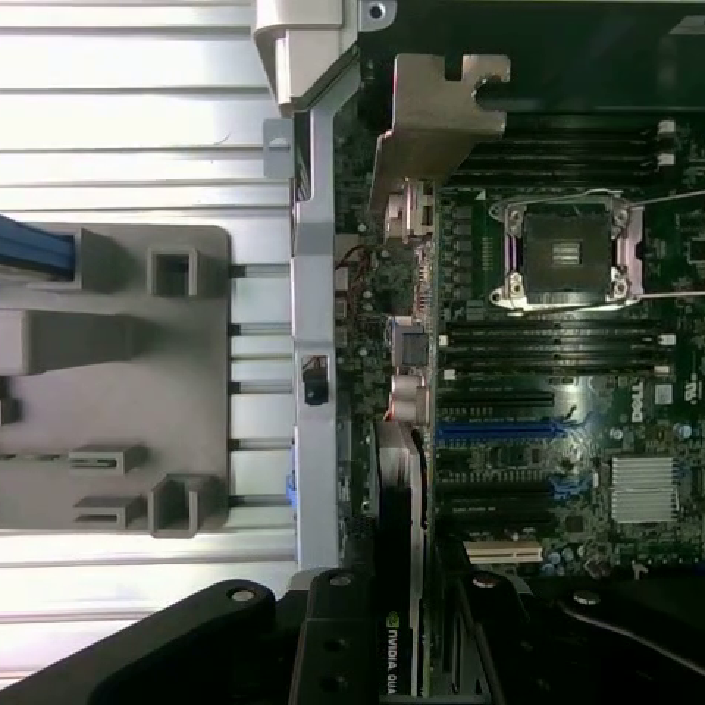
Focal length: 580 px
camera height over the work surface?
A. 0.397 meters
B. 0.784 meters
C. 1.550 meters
A
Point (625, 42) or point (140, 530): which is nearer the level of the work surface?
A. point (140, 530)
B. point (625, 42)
A
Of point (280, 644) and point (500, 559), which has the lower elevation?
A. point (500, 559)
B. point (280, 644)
A
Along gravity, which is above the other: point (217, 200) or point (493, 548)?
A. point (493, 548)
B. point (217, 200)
A
